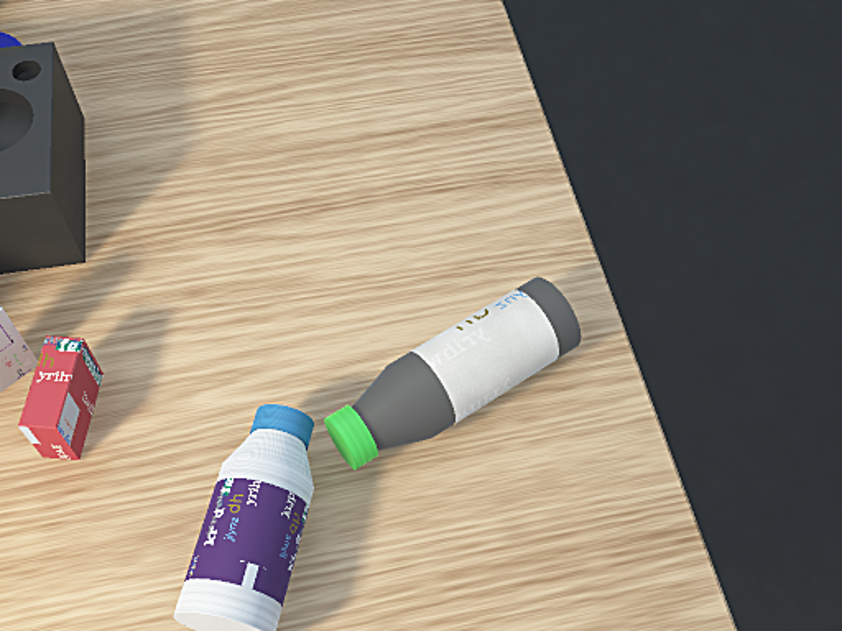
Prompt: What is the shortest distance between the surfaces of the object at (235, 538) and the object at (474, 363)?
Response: 0.5 centimeters.

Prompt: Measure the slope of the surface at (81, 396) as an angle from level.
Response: 90 degrees.

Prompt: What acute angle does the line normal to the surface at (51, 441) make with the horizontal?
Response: 0 degrees.

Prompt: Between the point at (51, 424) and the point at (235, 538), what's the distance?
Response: 11.2 centimeters.

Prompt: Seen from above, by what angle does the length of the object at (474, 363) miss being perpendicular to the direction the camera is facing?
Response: 35 degrees.

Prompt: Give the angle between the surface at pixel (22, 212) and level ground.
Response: 90 degrees.

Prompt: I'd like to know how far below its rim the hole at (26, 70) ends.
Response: 0.8 centimeters.

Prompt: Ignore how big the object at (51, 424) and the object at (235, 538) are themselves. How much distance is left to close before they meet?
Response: 8.0 centimeters.

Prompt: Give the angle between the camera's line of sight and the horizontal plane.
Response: 59 degrees.

